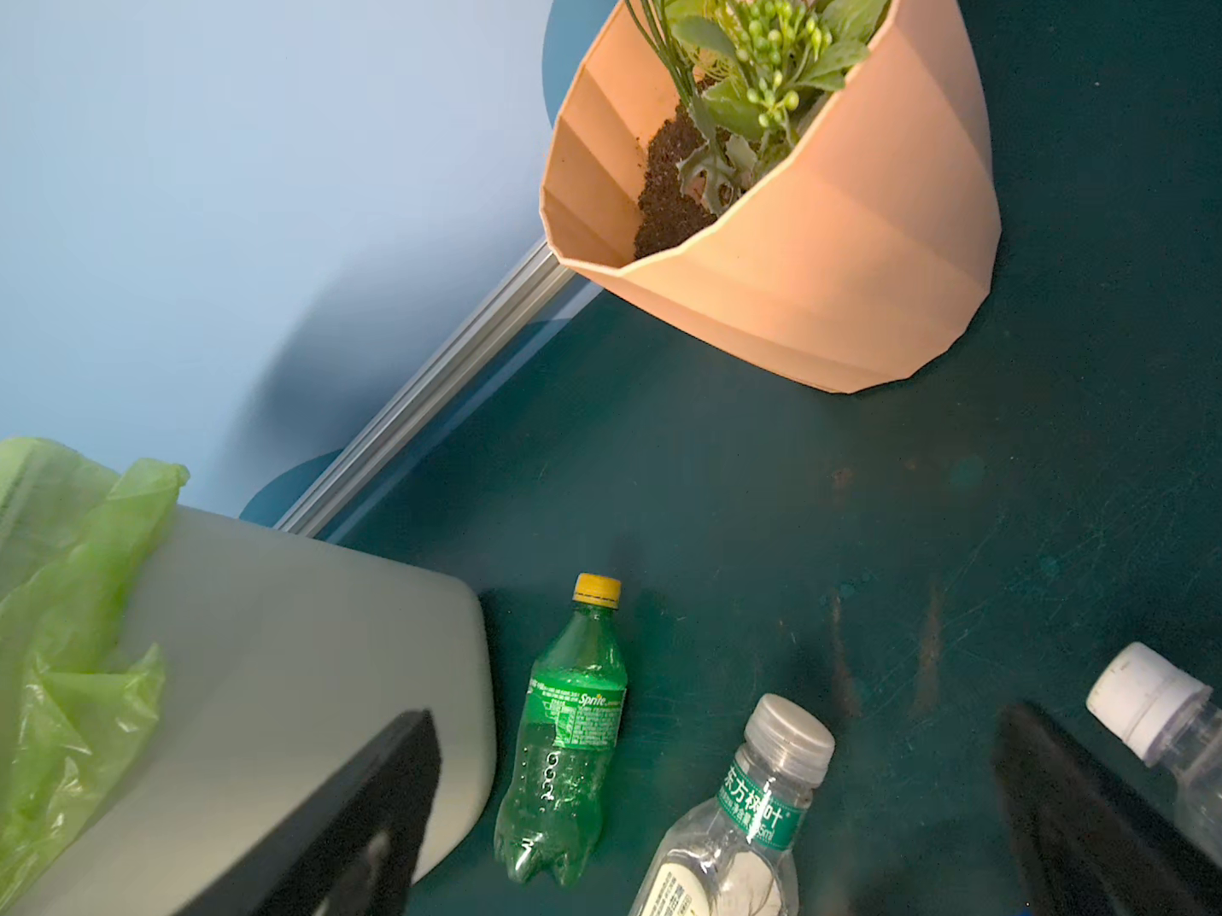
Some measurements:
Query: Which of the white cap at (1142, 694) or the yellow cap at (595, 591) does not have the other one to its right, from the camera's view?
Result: the white cap
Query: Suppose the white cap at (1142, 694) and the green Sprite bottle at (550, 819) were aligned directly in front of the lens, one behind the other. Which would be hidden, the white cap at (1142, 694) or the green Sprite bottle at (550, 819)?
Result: the green Sprite bottle
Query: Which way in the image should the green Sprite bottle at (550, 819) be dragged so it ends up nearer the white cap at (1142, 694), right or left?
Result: right
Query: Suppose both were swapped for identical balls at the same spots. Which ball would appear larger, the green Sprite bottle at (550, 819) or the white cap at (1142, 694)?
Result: the white cap
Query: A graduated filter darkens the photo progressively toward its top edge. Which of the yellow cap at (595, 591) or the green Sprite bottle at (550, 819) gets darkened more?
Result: the yellow cap
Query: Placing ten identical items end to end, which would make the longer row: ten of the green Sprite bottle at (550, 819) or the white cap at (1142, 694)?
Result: the green Sprite bottle
